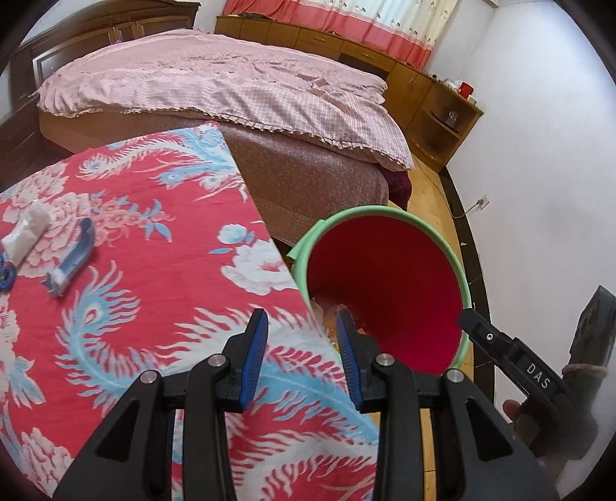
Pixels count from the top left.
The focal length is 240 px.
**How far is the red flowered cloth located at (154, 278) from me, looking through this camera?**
about 155 mm

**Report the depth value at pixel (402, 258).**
about 347 mm

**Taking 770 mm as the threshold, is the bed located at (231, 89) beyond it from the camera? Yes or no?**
no

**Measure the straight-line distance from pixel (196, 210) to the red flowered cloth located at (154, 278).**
about 78 mm

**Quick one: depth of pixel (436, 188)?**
about 1720 mm

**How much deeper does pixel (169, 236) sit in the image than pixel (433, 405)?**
about 117 mm

